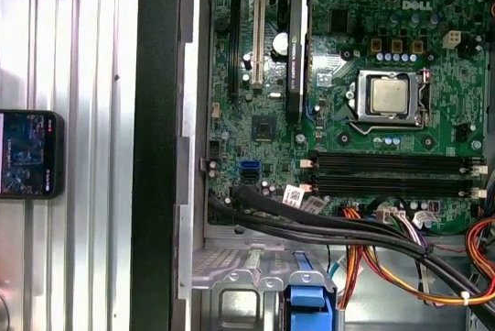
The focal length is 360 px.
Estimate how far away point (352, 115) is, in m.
0.320
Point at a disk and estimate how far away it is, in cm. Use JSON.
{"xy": [311, 315], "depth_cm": 18.1}
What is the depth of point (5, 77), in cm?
33.6
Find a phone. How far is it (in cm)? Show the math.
Pixel: (22, 154)
Endpoints: (23, 110), (23, 198)
Apparent size = 198 - 110 = 88 px
Real size ~ 7.9 cm
Distance = focal length * real size / apparent size = 360 * 7.9 / 88 = 32.3 cm
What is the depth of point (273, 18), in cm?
31.5
